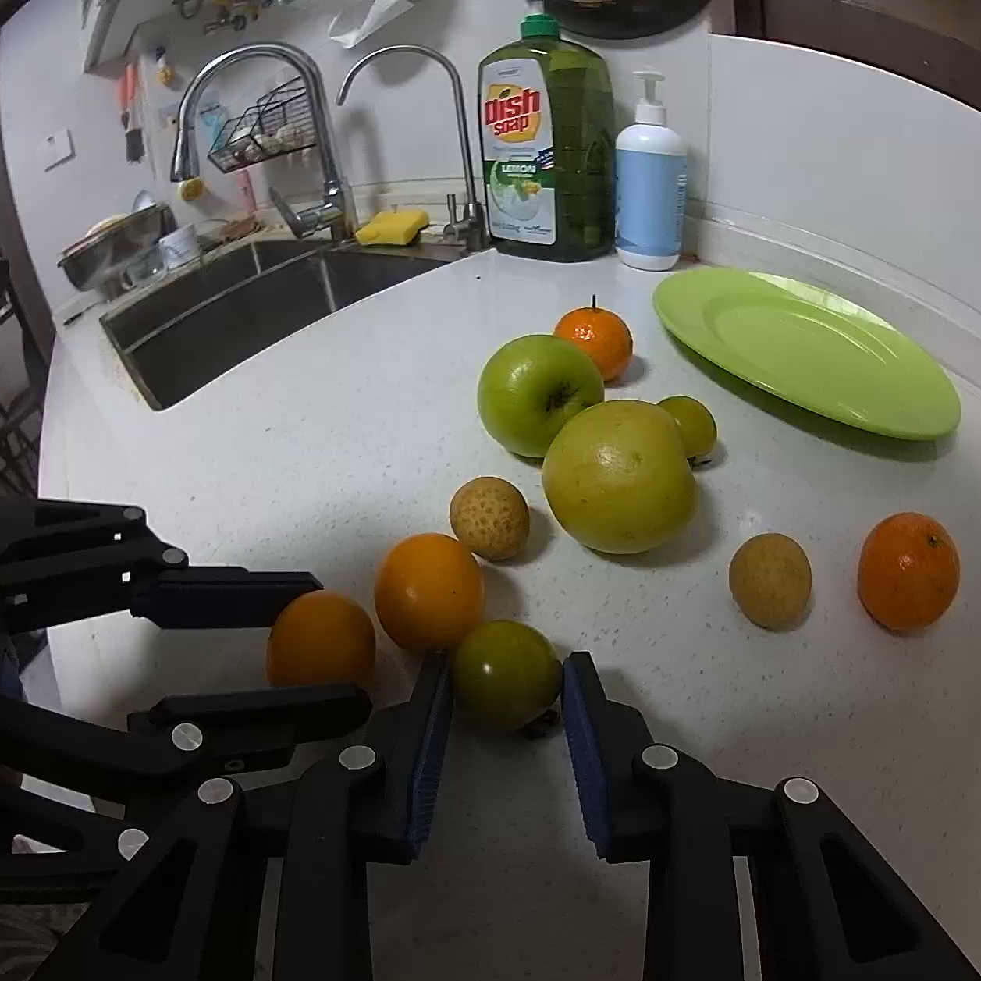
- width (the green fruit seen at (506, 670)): 3 centimetres
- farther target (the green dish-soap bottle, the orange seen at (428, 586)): the green dish-soap bottle
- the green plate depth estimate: 26 centimetres
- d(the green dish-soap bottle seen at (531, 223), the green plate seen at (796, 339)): 25 centimetres
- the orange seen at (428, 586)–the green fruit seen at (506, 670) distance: 3 centimetres
